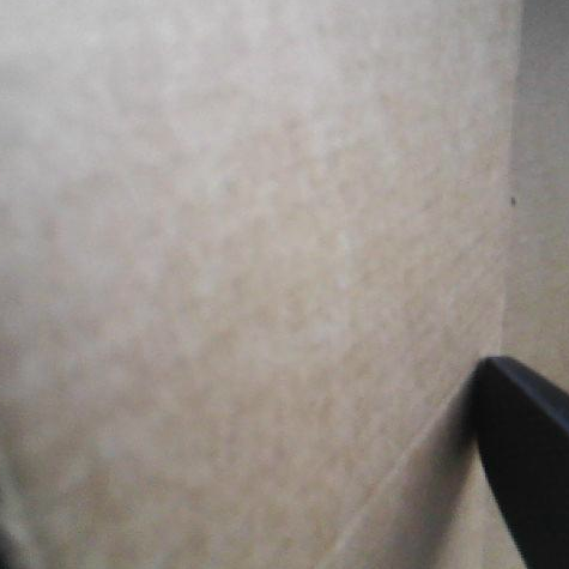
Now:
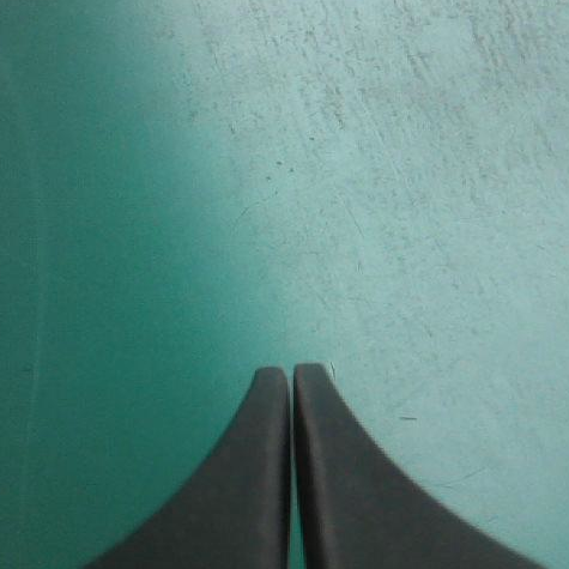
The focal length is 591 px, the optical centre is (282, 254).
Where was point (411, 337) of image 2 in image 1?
out of view
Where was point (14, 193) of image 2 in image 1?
out of view
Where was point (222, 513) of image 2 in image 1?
on the gripper
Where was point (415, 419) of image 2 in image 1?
out of view
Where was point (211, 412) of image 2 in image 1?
out of view
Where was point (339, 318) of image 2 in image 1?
out of view
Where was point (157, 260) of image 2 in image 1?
out of view
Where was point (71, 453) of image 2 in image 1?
out of view
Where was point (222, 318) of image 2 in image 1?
out of view
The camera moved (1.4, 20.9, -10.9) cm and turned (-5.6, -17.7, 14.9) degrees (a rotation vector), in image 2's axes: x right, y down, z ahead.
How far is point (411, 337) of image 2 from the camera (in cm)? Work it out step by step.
Match in image 1: out of view, so can't triangulate
Depth ≈ 36.2 cm
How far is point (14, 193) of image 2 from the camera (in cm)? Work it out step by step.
Match in image 1: out of view, so can't triangulate
Depth ≈ 42.9 cm
